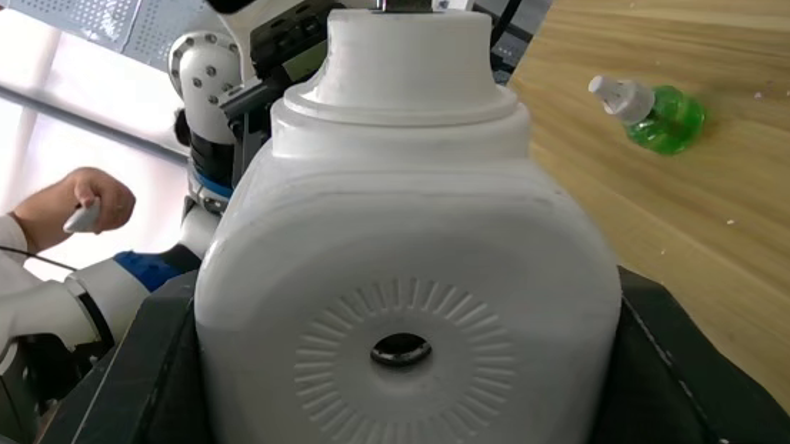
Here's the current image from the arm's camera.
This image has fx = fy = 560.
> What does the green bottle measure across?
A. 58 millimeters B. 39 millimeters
B. 39 millimeters
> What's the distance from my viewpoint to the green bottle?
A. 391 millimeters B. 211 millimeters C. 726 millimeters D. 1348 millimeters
A. 391 millimeters
